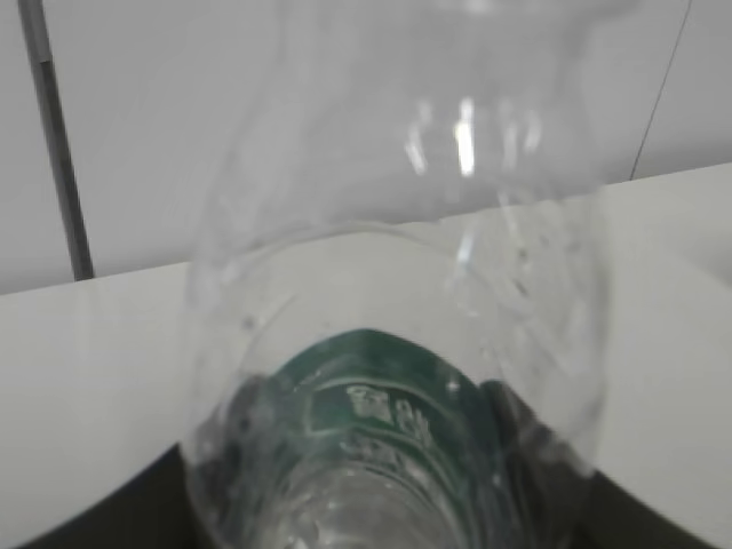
Q1. Range to point column 639, row 509? Reply in plain English.
A1. 0.075 m or so.

Q2. Please compare point column 612, row 44 and point column 192, row 498 and say which is nearer to the camera. Reply in plain English.
A2. Point column 192, row 498, I think.

Q3. Is point column 670, row 391 farther from the camera than point column 41, row 479, or is it the other way around? Reply in plain English.
A3. Point column 670, row 391 is the farther one.

Q4. Let me know whether point column 701, row 464 is farther from the camera than 0.096 m. True or false?
A4. true

